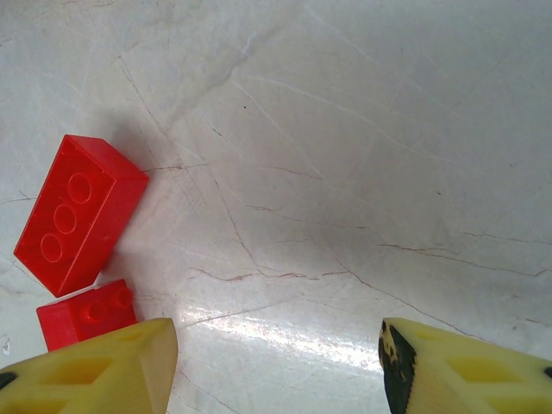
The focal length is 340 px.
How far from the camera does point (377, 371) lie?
0.419 feet

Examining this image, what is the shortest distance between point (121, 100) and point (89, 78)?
0.02 meters

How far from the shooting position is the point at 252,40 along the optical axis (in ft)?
0.43

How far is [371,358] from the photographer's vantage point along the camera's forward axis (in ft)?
0.42

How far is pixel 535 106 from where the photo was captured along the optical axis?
0.341 ft

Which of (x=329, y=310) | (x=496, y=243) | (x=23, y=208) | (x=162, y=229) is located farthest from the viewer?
(x=23, y=208)

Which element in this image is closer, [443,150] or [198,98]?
[443,150]

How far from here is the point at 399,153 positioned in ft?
0.39

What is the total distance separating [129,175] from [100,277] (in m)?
0.06

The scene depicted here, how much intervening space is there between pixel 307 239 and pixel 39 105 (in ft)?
0.50

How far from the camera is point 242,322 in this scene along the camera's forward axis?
14.4 centimetres

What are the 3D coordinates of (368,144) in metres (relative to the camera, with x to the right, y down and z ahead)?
(0.035, -0.023, 0.121)

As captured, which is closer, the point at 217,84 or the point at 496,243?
the point at 496,243

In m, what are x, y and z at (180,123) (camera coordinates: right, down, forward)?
(-0.039, -0.036, 0.145)

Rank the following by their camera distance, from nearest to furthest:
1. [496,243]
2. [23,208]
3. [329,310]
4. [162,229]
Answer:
[496,243], [329,310], [162,229], [23,208]

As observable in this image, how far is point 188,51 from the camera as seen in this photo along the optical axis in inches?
5.52

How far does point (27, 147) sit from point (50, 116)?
2.3 cm

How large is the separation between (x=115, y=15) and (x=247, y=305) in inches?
5.55

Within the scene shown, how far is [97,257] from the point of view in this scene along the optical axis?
15.1 cm

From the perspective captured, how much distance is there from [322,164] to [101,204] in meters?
0.09

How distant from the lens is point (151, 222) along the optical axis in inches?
6.09

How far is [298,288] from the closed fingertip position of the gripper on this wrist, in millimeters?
43

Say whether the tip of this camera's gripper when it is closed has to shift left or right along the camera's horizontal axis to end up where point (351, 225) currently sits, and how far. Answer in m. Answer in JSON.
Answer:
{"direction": "right", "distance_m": 0.028}

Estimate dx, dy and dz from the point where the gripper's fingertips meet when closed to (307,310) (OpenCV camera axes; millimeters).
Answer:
(13, 6, 42)

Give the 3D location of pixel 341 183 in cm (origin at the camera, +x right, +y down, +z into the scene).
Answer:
(2.6, -0.9, 12.5)

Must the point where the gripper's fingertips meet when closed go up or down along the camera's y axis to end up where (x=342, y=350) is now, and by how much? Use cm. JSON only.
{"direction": "down", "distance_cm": 2.0}
